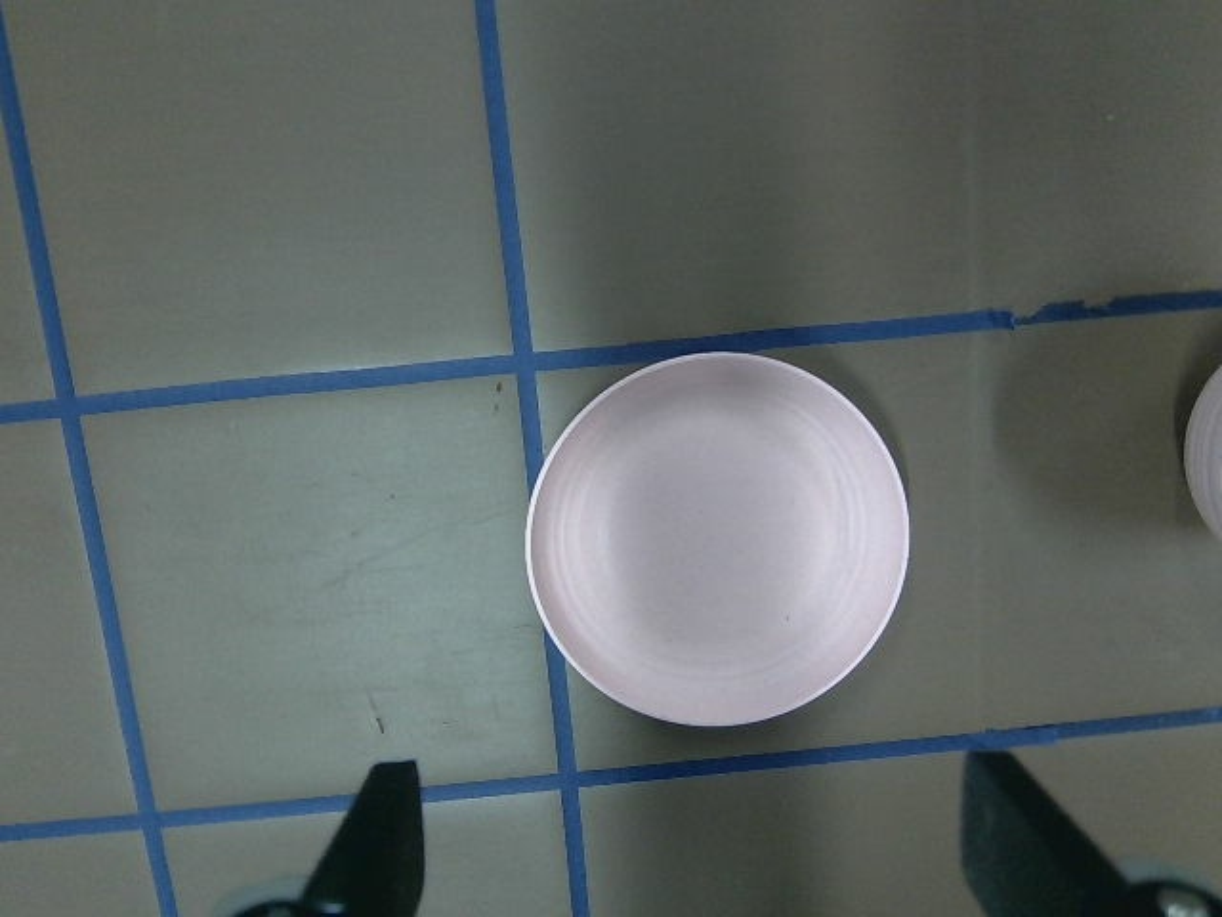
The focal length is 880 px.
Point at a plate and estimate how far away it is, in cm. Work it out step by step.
Pixel: (718, 516)
Endpoints: (527, 539), (907, 539)
Apparent size = 907 − 527 = 380 px
Actual size ≈ 19.9 cm
Distance = focal length × actual size ÷ apparent size = 880 × 19.9 ÷ 380 = 46.1 cm
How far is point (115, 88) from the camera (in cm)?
43.9
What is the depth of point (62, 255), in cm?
45.2
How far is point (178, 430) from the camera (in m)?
0.469
